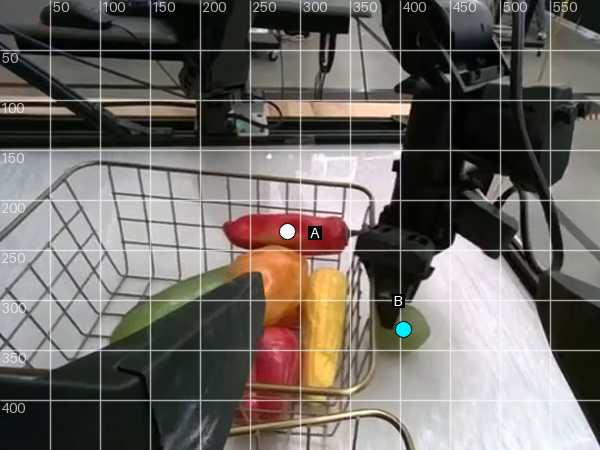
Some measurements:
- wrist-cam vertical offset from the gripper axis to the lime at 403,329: 0.185 m down
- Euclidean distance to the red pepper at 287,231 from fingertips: 0.267 m
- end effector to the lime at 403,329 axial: 0.246 m
